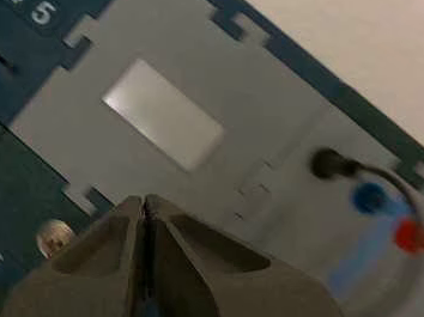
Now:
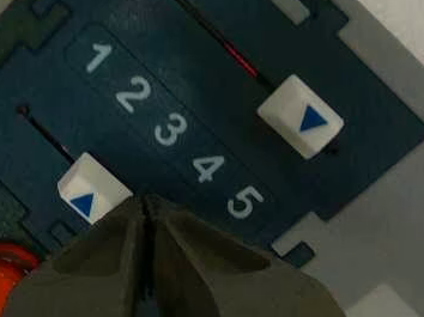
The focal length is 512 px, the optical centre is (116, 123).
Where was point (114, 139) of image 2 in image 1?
out of view
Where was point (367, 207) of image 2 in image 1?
[119, 7]
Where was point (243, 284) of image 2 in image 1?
on the gripper
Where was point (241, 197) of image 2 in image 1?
[40, 9]
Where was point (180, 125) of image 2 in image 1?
out of view
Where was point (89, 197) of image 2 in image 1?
out of view
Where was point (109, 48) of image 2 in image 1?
out of view
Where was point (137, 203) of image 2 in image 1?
on the gripper
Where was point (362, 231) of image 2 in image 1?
[119, 23]
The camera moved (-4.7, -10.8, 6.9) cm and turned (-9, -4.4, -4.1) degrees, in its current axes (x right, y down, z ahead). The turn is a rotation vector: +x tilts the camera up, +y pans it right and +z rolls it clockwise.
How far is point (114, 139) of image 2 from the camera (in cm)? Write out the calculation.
Same point in image 1: out of view, so can't triangulate
Estimated depth ≈ 15.0 cm
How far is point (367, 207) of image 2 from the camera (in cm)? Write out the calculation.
Same point in image 1: (119, 7)
Lens distortion: small
Corrected for the turn = (119, 7) rotated by (9, 4.4, 4.1) degrees = (171, -80)
Shift in y = -80 - 207 = -287 px
Pixels from centre = -80 - 123 = -203 px
Depth = (focal length * move down - pixels from centre * move ahead) / shift = (512 * (-10.8) - (-203) * 6.9) / (-287) = (-5529.6 - (-1400.7)) / (-287) = -4128.9 / (-287) = 14.4 cm
